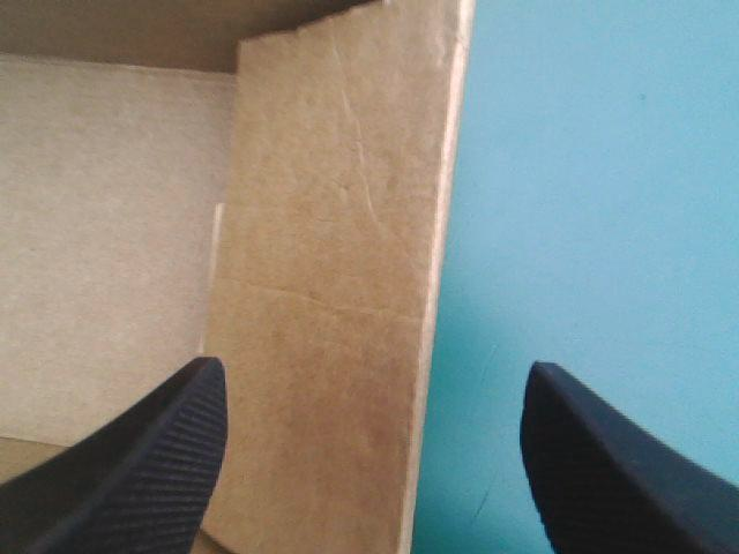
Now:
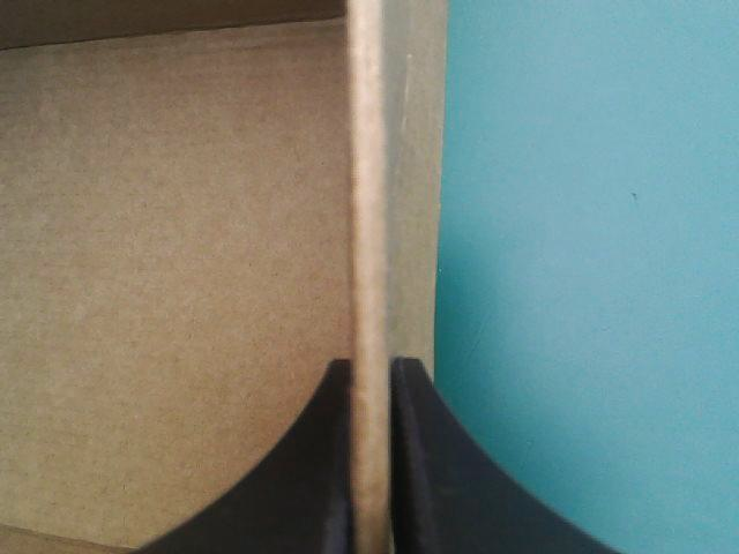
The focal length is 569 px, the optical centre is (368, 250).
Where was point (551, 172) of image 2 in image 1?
[540, 56]
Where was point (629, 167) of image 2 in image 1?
[624, 61]
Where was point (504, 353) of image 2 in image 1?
[465, 253]
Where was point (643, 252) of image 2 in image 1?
[623, 157]
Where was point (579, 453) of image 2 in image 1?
[528, 356]
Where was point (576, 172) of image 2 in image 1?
[567, 59]
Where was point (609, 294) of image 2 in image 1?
[581, 200]
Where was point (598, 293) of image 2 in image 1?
[570, 198]
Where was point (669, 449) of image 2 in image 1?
[615, 357]
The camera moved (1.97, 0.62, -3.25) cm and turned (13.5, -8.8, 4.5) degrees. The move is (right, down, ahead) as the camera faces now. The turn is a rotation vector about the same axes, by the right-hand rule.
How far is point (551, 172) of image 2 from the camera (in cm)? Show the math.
In image 1: (540, 56)
Lens distortion: small
With the camera's turn undone = (540, 56) rotated by (-13.5, 8.8, -4.5) degrees = (618, 174)
Parallax in x = 618 - 551 = 67 px
Pixels from centre = 618 - 368 = 250 px
Depth = (focal length · move right - pixels from centre · move ahead) / parallax = (569 · 1.97 - 250 · (-3.25)) / 67 = (1120.93 - (-812.5)) / 67 = 1933.43 / 67 = 28.9 cm
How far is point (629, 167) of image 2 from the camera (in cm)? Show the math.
In image 1: (624, 61)
Lens distortion: small
With the camera's turn undone = (624, 61) rotated by (-13.5, 8.8, -4.5) degrees = (709, 169)
Parallax in x = 709 - 629 = 80 px
Pixels from centre = 709 - 368 = 341 px
Depth = (focal length · move right - pixels from centre · move ahead) / parallax = (569 · 1.97 - 341 · (-3.25)) / 80 = (1120.93 - (-1108.25)) / 80 = 2229.18 / 80 = 27.9 cm
